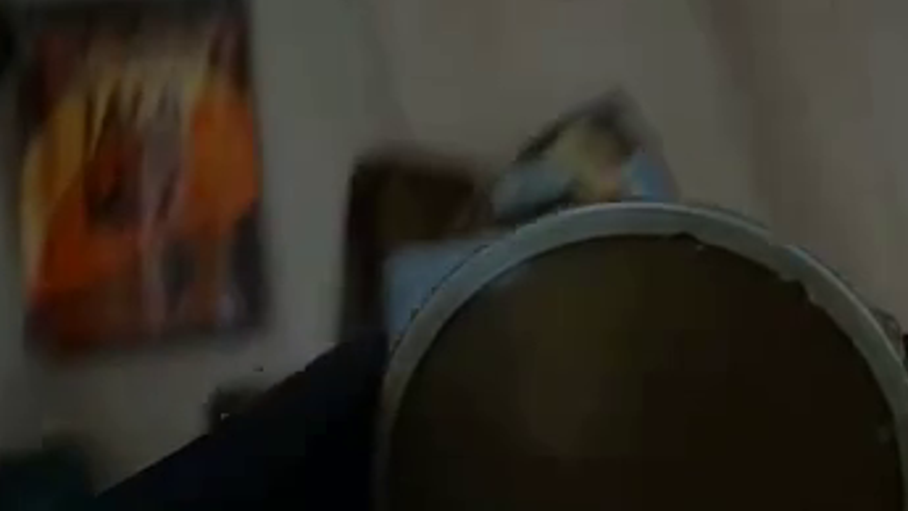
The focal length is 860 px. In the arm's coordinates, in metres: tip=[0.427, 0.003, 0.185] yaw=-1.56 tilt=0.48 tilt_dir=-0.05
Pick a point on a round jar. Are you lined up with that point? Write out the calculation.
Round jar: pixel (643, 449)
Where the gripper would land: (644, 361)
Offset right in the image ≈ -0.003 m
Offset up in the image ≈ -0.009 m
Image right, in the arm's axes = (cos(yaw), sin(yaw)) = (cos(-1.56), sin(-1.56)) = (0.011, -1.000)
Image up, in the arm's axes = (-sin(yaw), cos(yaw)) = (1.000, 0.011)
Move = offset right · image right + offset up · image up = -0.003 · (0.011, -1.000) + (-0.009) · (1.000, 0.011) = (-0.009, 0.003) m
New position = tip + move = (0.427, 0.003) + (-0.009, 0.003) = (0.418, 0.006) m
Distance to move = √((-0.009)² + 0.003²) = 0.009 m
Lined up (within 0.02 m)? 0.009 < 0.02, so yes
